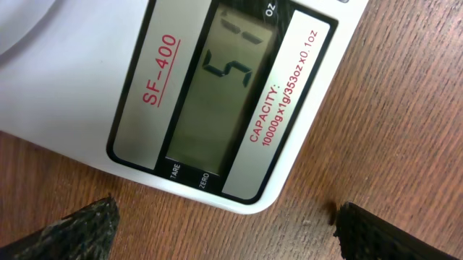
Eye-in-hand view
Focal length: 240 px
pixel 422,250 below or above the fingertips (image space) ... below
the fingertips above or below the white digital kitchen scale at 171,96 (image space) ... below
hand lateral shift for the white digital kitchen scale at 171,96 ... left: 0.018 m
